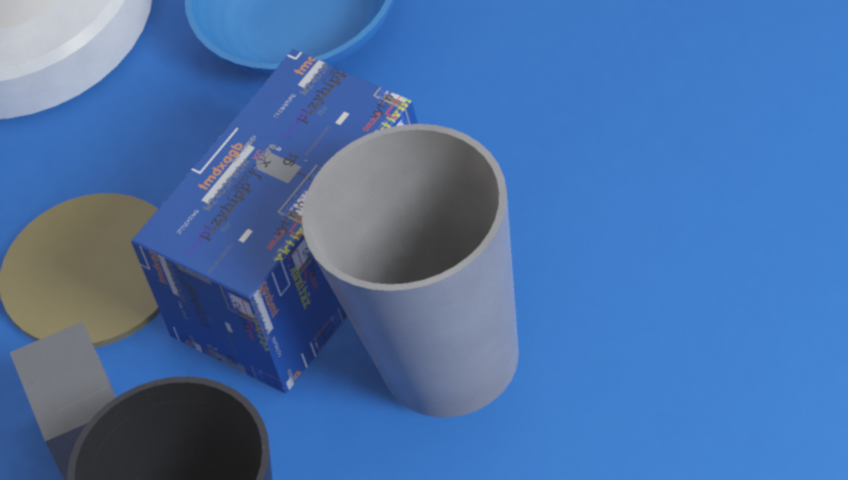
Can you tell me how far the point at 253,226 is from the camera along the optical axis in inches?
56.04

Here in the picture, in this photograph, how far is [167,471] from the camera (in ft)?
4.622

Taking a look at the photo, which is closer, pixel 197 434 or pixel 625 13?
pixel 197 434

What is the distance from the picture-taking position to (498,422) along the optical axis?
56.28 inches

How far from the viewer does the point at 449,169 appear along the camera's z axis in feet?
4.593

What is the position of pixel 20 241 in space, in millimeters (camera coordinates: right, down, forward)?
(-186, 1, 1532)

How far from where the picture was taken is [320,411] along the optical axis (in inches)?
57.07

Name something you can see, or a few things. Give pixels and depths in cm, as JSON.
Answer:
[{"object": "box", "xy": [250, 225], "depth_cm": 142.4}, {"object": "coaster", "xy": [80, 270], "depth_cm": 151.5}]

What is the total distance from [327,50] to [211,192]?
6.04 inches

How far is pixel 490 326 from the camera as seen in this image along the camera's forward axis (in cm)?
139.1

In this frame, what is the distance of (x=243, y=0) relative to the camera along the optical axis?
1594 millimetres

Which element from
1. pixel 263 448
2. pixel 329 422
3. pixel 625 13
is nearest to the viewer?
pixel 263 448

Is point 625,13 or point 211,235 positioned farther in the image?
point 625,13

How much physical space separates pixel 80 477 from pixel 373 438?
140mm

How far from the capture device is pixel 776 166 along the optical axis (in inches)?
58.45

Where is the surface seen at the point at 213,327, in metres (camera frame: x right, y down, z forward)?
(-0.092, 0.038, 1.449)

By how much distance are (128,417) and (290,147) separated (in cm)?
14.6

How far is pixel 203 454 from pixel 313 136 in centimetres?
14.9
